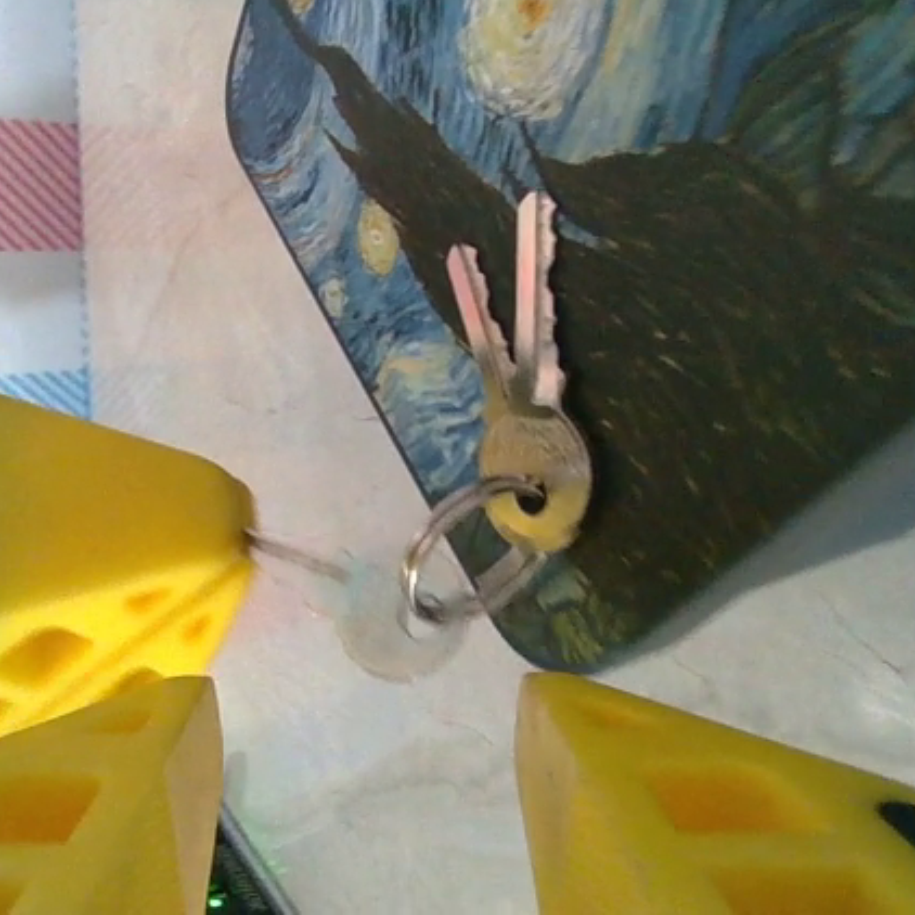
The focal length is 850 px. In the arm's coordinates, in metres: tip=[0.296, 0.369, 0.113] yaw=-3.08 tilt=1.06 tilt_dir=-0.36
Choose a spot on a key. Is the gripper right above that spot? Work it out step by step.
Key: at (532, 443)
Spot straight below the gripper: (864, 567)
Error right in the picture ≈ 0.002 m
Error up in the picture ≈ 0.029 m
Picture right, in the arm's axes = (cos(yaw), sin(yaw)) = (cos(-3.08), sin(-3.08)) = (-0.998, -0.062)
Picture up, in the arm's axes = (-sin(yaw), cos(yaw)) = (0.062, -0.998)
Move = error right × picture right + error up × picture up = 0.002 × (-0.998, -0.062) + 0.029 × (0.062, -0.998) = (0.000, -0.029) m
Goal = tip + move = (0.296, 0.369) + (0.000, -0.029) = (0.296, 0.340) m
Length of the move = √(0.000² + (-0.029)²) = 0.029 m
Lined up (within 0.02 m)? 0.029 ≥ 0.02, so no
